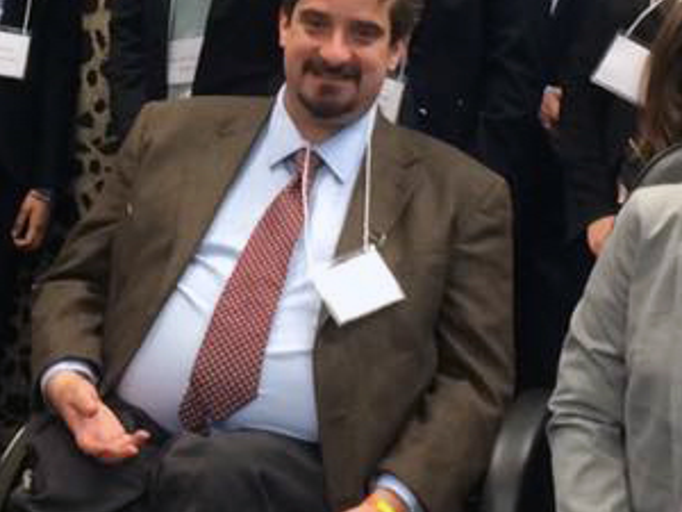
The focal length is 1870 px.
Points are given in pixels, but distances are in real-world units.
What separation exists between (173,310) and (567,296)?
0.96m

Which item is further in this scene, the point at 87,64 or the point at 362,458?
the point at 87,64

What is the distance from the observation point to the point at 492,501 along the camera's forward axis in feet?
7.87

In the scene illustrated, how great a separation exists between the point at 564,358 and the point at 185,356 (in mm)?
537

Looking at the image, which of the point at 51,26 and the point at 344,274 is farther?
the point at 51,26

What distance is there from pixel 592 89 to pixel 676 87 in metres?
0.33

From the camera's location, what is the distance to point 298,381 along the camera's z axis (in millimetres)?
2640

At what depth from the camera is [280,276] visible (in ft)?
8.84

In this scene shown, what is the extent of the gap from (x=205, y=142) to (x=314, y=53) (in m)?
0.23

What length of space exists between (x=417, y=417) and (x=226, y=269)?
0.35 metres

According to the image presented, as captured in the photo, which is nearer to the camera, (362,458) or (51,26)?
(362,458)

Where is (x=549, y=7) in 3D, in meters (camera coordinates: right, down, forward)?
(0.36, -0.44, 3.37)

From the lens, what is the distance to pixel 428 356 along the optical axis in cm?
267

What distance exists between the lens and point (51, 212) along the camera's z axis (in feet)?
12.1

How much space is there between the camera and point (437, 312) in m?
2.70

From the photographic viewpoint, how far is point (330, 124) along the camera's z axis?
9.07 ft

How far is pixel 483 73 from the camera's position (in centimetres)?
331

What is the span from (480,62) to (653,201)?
0.87m

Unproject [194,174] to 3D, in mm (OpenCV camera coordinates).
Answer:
(-217, -121, 2779)

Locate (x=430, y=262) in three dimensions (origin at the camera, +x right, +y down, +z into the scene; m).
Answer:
(0.12, 0.01, 2.68)

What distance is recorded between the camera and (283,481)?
254cm
